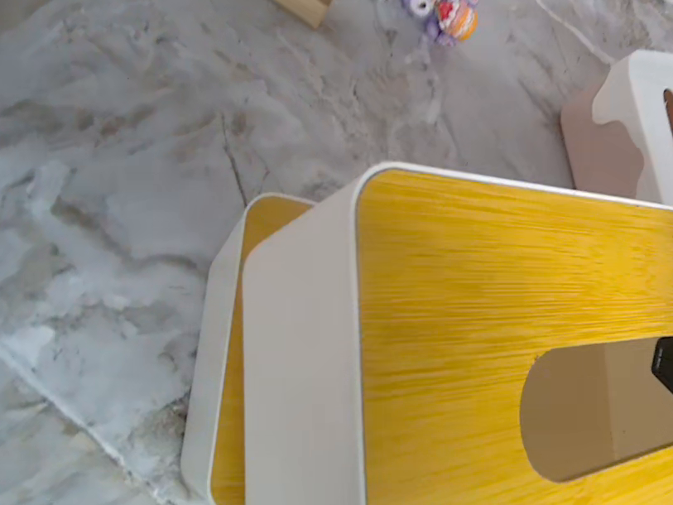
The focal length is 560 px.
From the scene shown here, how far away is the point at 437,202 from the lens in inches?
5.71

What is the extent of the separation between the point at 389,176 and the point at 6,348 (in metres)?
0.237

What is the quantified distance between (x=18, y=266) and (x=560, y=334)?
0.263 metres

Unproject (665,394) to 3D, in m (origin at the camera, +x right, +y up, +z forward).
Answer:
(0.117, -0.048, 0.177)

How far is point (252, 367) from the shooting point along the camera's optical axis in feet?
0.659

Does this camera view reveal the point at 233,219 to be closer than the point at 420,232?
No

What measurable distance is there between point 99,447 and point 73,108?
163 mm

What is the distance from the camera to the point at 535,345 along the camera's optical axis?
0.154m

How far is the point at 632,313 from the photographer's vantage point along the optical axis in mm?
175

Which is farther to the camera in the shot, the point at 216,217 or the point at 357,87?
the point at 357,87

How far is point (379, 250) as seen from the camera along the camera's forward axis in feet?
0.444

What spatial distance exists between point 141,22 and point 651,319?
1.049 ft

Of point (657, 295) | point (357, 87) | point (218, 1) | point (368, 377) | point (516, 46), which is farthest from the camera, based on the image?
point (516, 46)

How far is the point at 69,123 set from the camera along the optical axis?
1.109 ft

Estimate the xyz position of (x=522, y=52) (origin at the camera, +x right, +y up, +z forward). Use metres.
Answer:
(0.170, 0.171, 0.484)

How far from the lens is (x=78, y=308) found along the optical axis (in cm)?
32.0

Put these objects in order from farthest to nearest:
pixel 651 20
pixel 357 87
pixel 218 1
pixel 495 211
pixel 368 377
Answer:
pixel 651 20 → pixel 357 87 → pixel 218 1 → pixel 495 211 → pixel 368 377

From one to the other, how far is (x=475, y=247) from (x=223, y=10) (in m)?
0.291

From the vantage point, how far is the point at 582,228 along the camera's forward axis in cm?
17.0

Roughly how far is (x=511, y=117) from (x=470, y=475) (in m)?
0.381

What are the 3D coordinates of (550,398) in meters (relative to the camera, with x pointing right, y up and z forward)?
(0.063, -0.041, 0.154)

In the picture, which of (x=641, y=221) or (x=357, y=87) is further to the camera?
(x=357, y=87)

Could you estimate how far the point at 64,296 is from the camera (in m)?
0.320
